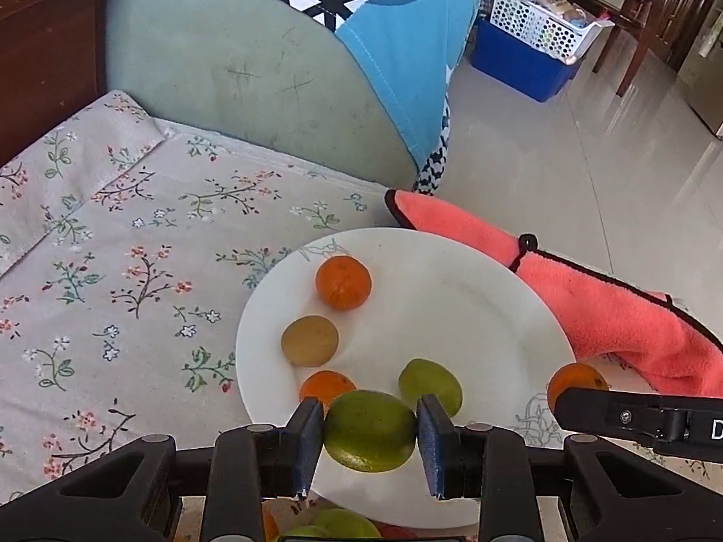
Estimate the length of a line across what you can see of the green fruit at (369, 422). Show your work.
True size ≈ 2.5 cm
Edges: (369, 391), (369, 472)
Size in pixels = 472 - 391 = 81 px
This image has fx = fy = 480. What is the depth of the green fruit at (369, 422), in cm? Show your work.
Distance from the camera = focal length · true size / size in pixels = 480 · 2.5 / 81 = 14.8 cm
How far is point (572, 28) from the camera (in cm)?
135.4
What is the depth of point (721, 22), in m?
2.32
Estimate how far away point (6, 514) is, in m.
0.05
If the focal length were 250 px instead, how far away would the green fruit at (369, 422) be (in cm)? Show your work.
Distance from the camera = focal length · true size / size in pixels = 250 · 2.5 / 81 = 7.7 cm
